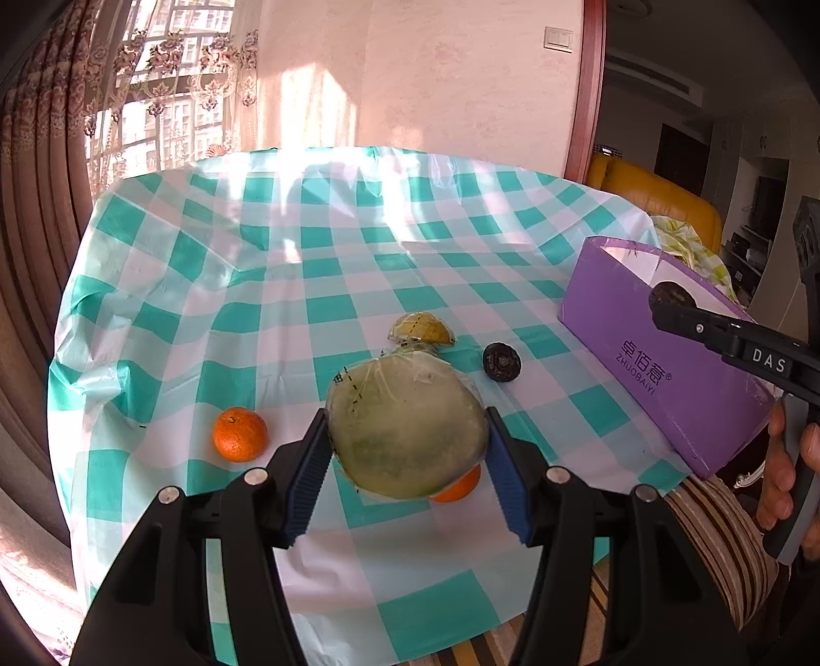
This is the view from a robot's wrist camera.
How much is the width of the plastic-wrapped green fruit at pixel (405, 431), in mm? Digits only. 56
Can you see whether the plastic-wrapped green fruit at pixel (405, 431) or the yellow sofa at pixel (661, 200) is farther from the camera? yellow sofa
